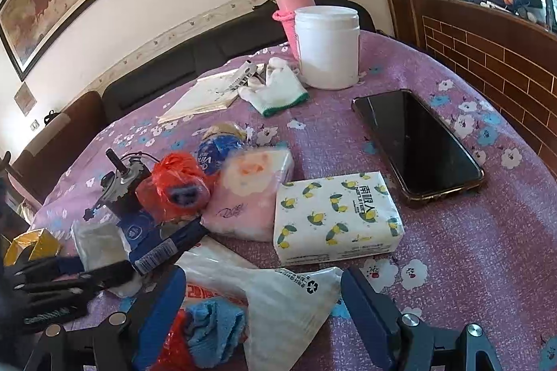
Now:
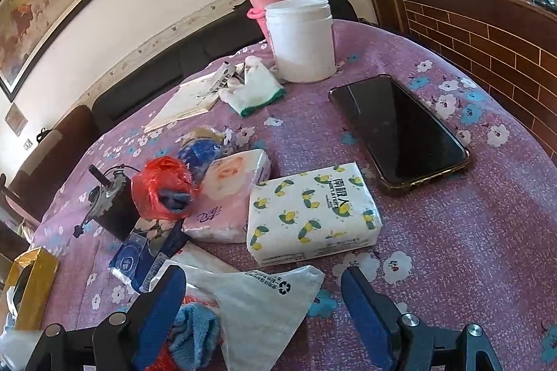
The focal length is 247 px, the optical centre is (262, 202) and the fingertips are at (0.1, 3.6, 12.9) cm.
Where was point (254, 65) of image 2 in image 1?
[279, 67]
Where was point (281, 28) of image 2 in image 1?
[310, 33]
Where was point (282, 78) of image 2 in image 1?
[305, 82]
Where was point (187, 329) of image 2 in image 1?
[209, 324]
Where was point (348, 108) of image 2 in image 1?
[369, 119]
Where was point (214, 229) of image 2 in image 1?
[237, 225]
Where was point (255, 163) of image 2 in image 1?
[280, 163]
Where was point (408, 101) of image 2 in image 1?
[428, 117]
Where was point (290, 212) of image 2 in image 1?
[318, 214]
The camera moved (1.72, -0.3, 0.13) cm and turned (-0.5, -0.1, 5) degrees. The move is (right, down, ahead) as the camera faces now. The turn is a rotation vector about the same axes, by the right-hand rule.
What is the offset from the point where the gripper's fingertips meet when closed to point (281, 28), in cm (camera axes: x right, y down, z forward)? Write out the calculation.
Same point in image 1: (310, 33)
Lens distortion: too large to triangulate
Depth ~ 23.7 cm
Right of the camera ~ 2.2 cm
Down from the camera ~ -20.4 cm
From the fingertips = (right, down, depth) - fingertips = (2.2, -20.4, 23.7) - (0.1, 3.6, 12.9) = (2.1, -24.0, 10.8) cm
If I closed now, would that point be between the fingertips? no
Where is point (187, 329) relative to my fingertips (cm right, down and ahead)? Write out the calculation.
Same point in image 1: (209, 324)
Lens distortion: too large to triangulate
Depth ~ 10.7 cm
Right of the camera ~ -3.7 cm
Down from the camera ~ 6.3 cm
From the fingertips = (right, down, depth) - fingertips = (-3.7, 6.3, 10.7) - (0.1, 3.6, 12.9) = (-3.8, 2.7, -2.2) cm
If I closed now, would that point be between the fingertips? no
